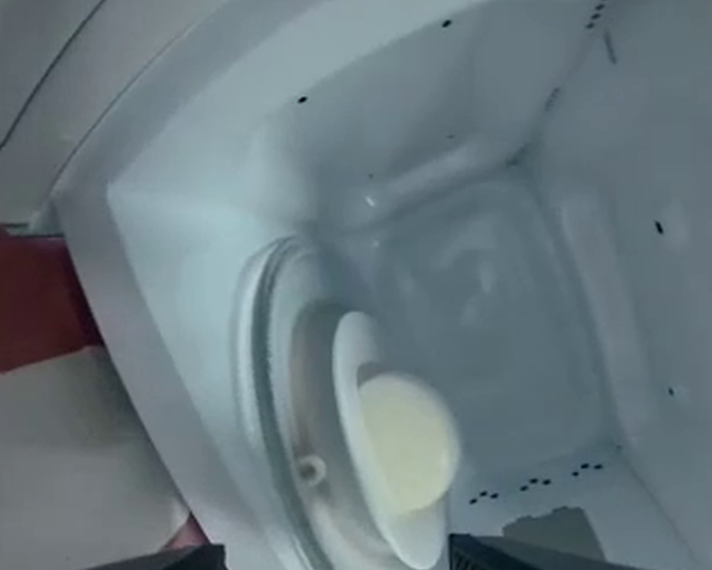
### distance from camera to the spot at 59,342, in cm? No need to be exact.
9 cm from the camera.

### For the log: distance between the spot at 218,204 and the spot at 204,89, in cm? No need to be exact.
~6 cm

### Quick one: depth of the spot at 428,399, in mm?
172 mm.

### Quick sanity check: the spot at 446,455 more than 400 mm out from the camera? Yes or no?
No

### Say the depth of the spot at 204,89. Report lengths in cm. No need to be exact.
Around 8 cm.

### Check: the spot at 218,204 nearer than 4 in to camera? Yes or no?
No

